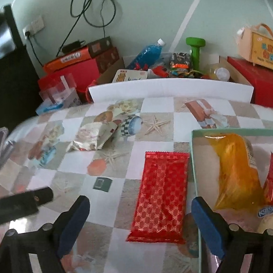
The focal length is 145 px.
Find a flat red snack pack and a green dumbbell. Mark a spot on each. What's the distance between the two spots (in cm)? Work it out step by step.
Flat red snack pack: pixel (161, 198), depth ≈ 15.4 cm
Green dumbbell: pixel (195, 47), depth ≈ 37.9 cm
Difference in the image plane ≈ 47.4 cm
Depth difference = 37.9 - 15.4 = 22.5 cm
Distance = √(difference in the image plane² + depth difference²) = √(47.4² + 22.5²) = 52.5 cm
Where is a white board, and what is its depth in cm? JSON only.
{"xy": [169, 88], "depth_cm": 28.8}
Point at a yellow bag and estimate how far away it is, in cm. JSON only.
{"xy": [236, 173], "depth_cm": 12.1}
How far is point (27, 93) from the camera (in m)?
0.418
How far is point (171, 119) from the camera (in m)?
0.240
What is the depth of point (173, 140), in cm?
21.6
